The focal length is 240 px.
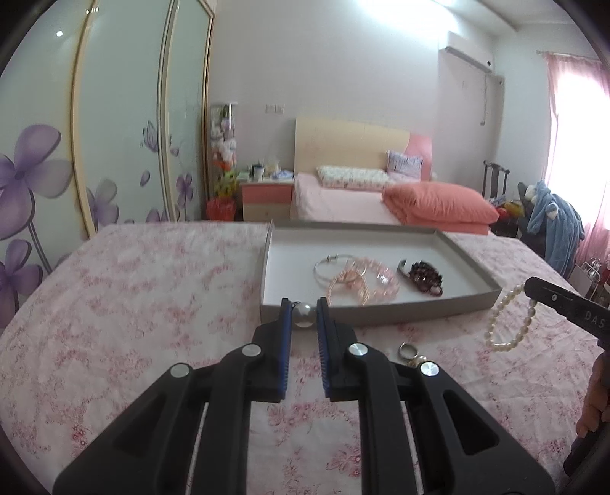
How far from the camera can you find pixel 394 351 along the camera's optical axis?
208 mm

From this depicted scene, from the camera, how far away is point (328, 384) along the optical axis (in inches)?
2.54

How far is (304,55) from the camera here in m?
1.696

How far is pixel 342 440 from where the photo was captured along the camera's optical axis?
0.130 metres

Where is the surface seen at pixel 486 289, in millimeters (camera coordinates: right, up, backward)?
(278, -62, -274)

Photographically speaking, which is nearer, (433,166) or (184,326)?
(184,326)

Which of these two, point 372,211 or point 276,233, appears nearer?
point 276,233

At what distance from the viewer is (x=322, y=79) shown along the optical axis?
1.839 meters

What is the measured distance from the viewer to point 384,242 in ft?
1.361

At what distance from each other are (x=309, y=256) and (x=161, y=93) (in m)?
1.518

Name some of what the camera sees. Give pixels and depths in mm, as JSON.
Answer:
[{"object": "bedspread", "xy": [152, 304], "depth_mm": 239}, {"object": "pearl earring", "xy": [304, 314], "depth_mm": 121}]

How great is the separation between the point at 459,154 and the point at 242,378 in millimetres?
3176

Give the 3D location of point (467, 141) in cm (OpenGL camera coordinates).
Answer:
(205.6, 134.8, -218.6)

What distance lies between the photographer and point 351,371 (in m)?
0.069

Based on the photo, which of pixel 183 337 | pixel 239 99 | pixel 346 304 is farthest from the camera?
pixel 239 99

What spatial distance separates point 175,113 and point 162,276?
160.4cm

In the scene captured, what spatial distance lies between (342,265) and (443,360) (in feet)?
0.645

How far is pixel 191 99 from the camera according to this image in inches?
59.20
